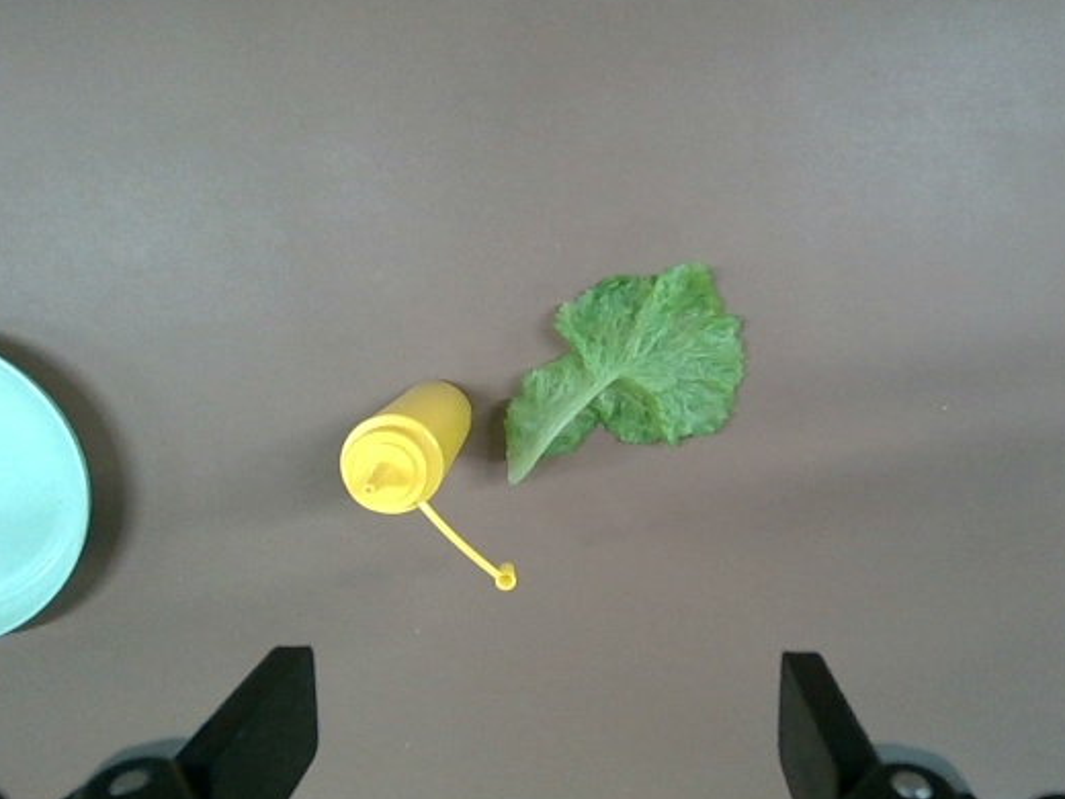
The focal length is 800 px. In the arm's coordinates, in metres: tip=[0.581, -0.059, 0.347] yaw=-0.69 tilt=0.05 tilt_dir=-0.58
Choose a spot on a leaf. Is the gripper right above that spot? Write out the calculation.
Leaf: pixel (650, 369)
Where the gripper would land: (556, 423)
Offset right in the picture ≈ 0.058 m
Offset up in the picture ≈ 0.031 m
Picture right, in the arm's axes = (cos(yaw), sin(yaw)) = (cos(-0.69), sin(-0.69)) = (0.771, -0.637)
Picture up, in the arm's axes = (-sin(yaw), cos(yaw)) = (0.637, 0.771)
Move = offset right · picture right + offset up · picture up = 0.058 · (0.771, -0.637) + 0.031 · (0.637, 0.771) = (0.064, -0.013) m
Goal = tip + move = (0.581, -0.059) + (0.064, -0.013) = (0.645, -0.072) m
Distance to move = √(0.064² + (-0.013)²) = 0.065 m
Lined up (within 0.02 m)? 0.065 ≥ 0.02, so no
